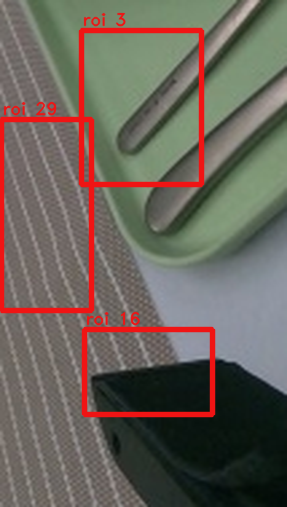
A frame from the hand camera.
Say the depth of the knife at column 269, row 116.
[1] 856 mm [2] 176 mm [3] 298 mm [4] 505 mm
2
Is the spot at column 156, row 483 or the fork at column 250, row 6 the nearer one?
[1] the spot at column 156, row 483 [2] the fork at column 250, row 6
1
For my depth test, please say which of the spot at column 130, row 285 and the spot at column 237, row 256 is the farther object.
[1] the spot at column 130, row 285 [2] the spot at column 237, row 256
1
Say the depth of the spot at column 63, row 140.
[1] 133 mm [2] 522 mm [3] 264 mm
3
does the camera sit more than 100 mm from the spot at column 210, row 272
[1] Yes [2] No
1
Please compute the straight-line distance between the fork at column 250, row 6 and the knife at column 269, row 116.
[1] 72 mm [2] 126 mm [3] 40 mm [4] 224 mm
3
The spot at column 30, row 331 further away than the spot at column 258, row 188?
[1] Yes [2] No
1
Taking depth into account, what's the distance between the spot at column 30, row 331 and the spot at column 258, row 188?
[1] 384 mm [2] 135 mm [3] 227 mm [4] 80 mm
2
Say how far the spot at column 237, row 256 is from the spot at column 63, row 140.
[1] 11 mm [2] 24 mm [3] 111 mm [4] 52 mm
3
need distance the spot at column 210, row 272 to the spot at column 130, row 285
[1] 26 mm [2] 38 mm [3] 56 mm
2
